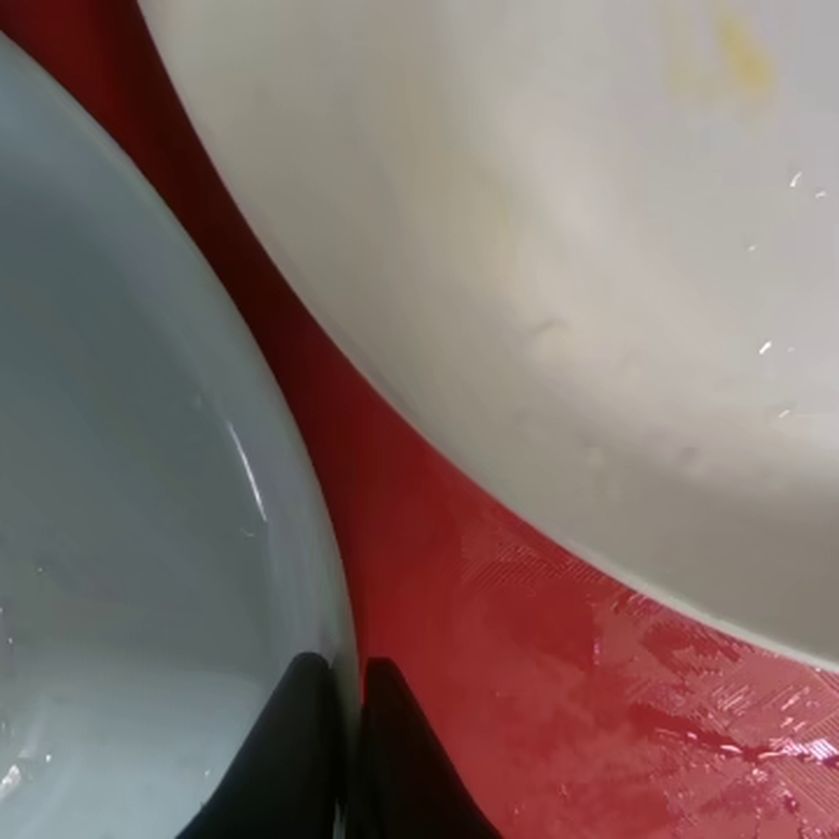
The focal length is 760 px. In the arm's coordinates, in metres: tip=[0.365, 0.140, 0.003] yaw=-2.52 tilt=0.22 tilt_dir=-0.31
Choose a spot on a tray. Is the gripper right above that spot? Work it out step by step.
Tray: at (537, 630)
Spot straight below the gripper: (351, 650)
Gap right in the picture ~ 0.025 m
Gap up in the picture ~ 0.006 m
Picture right, in the arm's axes = (cos(yaw), sin(yaw)) = (cos(-2.52), sin(-2.52)) = (-0.813, -0.582)
Picture up, in the arm's axes = (-sin(yaw), cos(yaw)) = (0.582, -0.813)
Move = gap right * picture right + gap up * picture up = 0.025 * (-0.813, -0.582) + 0.006 * (0.582, -0.813) = (-0.017, -0.019) m
Goal = tip + move = (0.365, 0.140) + (-0.017, -0.019) = (0.348, 0.121) m
Distance to move = sqrt((-0.017)**2 + (-0.019)**2) = 0.025 m
Lined up (within 0.02 m)? 0.025 >= 0.02, so no
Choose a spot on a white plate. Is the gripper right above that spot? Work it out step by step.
White plate: at (653, 280)
Spot straight below the gripper: (351, 650)
Gap right in the picture ~ 0.034 m
Gap up in the picture ~ 0.052 m
Picture right, in the arm's axes = (cos(yaw), sin(yaw)) = (cos(-2.52), sin(-2.52)) = (-0.813, -0.582)
Picture up, in the arm's axes = (-sin(yaw), cos(yaw)) = (0.582, -0.813)
Move = gap right * picture right + gap up * picture up = 0.034 * (-0.813, -0.582) + 0.052 * (0.582, -0.813) = (0.003, -0.062) m
Goal = tip + move = (0.365, 0.140) + (0.003, -0.062) = (0.368, 0.078) m
Distance to move = sqrt(0.003**2 + (-0.062)**2) = 0.062 m
Lined up (within 0.02 m)? 0.062 >= 0.02, so no
